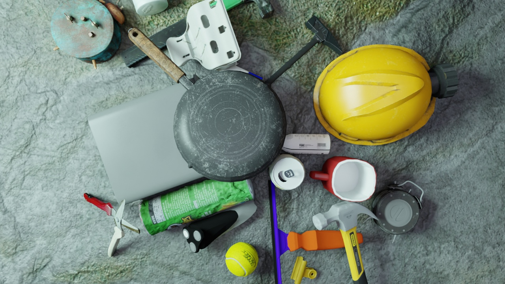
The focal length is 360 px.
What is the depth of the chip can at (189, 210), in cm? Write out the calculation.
Edge pixels: (141, 220), (251, 182)
Real span across the line of sight ≈ 23.4 cm
Apparent span = √((251 − 141)² + (220 − 182)²) = 116 px
Depth = focal length × real span / apparent span = 360 × 23.4 / 116 = 72.6 cm
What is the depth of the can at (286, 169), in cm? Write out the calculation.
Edge pixels: (268, 172), (305, 172)
Real span across the line of sight ≈ 7.0 cm
Apparent span = 305 − 268 = 37 px
Depth = focal length × real span / apparent span = 360 × 7.0 / 37 = 68.1 cm
